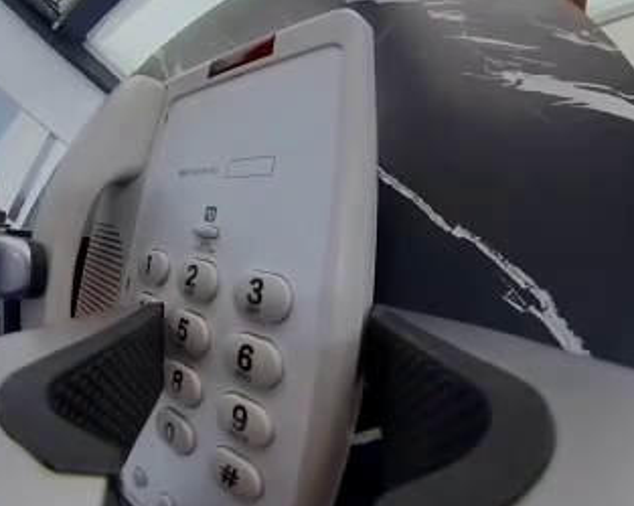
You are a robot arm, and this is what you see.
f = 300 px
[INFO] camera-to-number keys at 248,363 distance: 8.9 cm
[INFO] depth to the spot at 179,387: 11.3 cm
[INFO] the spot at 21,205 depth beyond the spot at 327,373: 41.5 cm
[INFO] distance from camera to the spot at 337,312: 8.7 cm
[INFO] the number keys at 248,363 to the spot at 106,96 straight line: 117.2 cm
